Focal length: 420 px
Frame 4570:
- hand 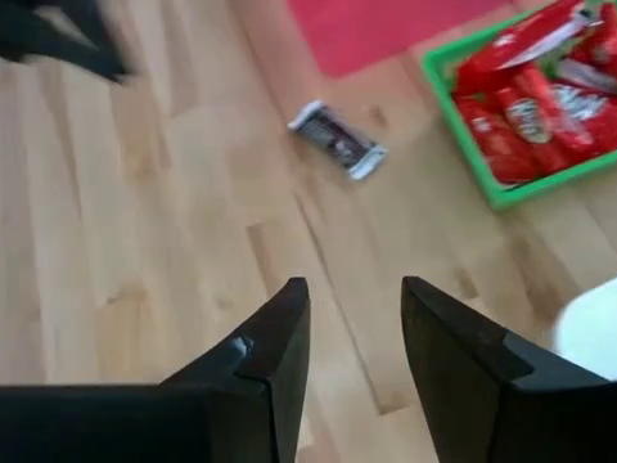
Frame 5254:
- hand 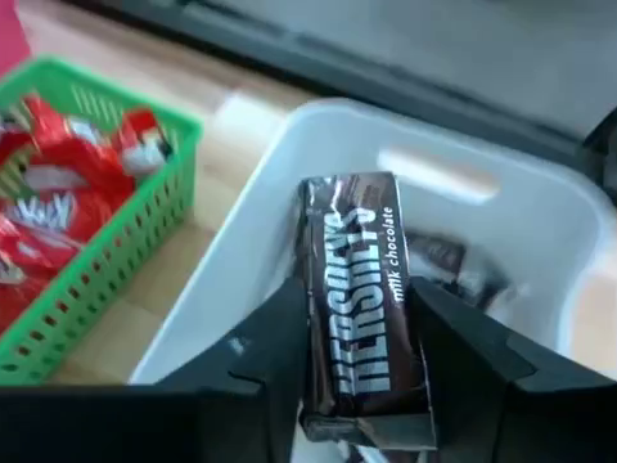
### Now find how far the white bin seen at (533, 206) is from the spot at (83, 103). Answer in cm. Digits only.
24.5

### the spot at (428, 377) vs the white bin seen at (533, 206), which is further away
white bin seen at (533, 206)

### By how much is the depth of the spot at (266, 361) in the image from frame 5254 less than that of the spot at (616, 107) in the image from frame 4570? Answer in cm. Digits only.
17.6

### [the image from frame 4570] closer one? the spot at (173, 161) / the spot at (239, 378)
spot at (239, 378)

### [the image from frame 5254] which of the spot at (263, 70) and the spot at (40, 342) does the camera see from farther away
spot at (263, 70)

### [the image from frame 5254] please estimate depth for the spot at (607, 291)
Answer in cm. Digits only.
22.5

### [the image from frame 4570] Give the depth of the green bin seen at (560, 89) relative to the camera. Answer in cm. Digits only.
25.2

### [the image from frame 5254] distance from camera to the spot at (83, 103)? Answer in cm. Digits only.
24.3

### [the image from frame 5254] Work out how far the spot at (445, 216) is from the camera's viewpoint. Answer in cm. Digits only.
21.2

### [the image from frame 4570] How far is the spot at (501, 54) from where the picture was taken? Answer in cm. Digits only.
25.6

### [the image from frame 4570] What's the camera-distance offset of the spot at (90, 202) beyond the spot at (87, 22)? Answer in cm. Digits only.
17.4

